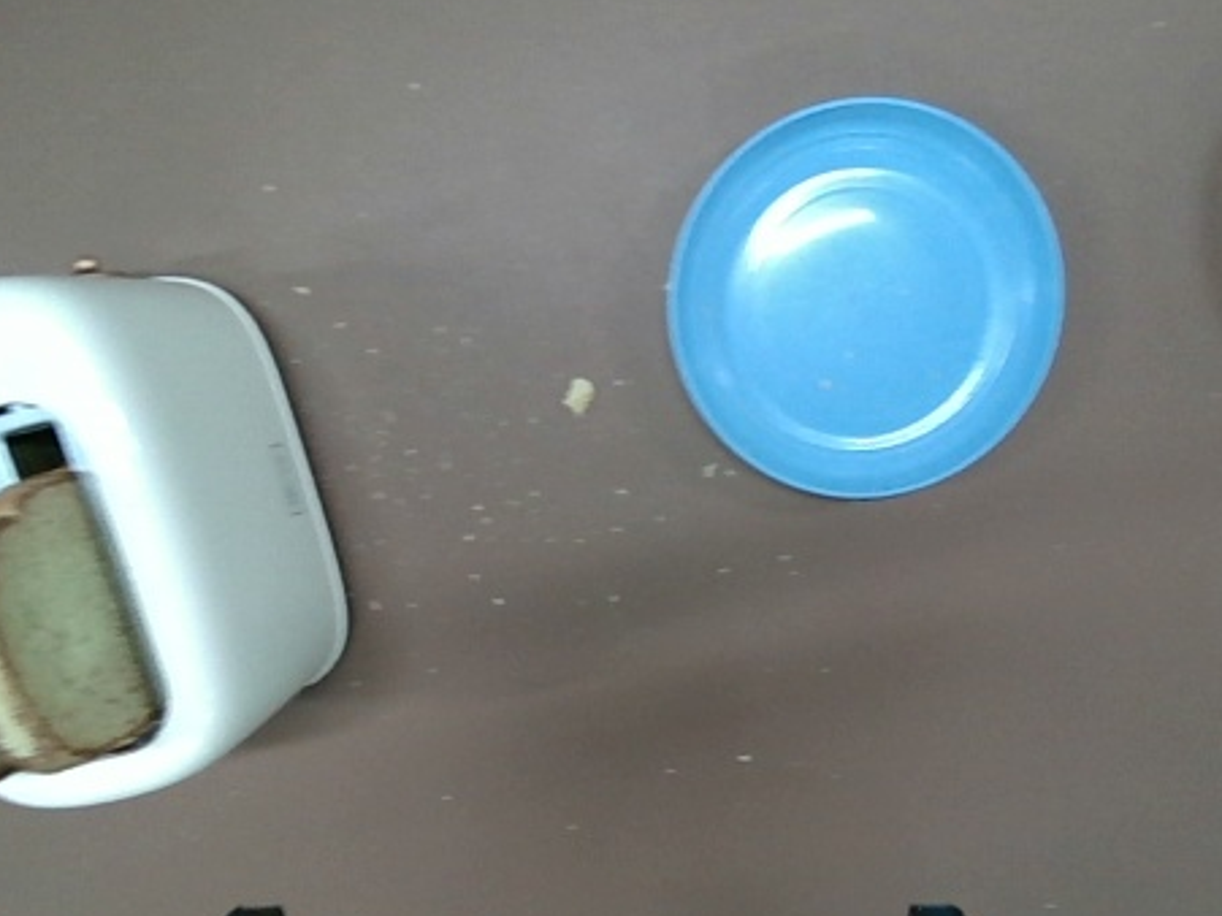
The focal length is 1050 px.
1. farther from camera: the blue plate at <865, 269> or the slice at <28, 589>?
blue plate
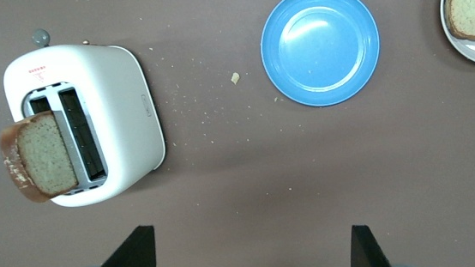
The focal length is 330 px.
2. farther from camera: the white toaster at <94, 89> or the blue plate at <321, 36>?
blue plate
